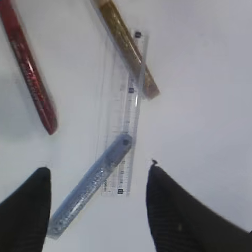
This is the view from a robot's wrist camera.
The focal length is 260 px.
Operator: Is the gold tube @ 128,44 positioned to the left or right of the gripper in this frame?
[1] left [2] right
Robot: [2]
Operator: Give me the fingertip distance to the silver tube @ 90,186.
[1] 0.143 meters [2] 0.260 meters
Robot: [1]
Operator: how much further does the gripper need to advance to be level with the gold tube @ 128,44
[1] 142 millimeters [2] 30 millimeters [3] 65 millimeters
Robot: [1]
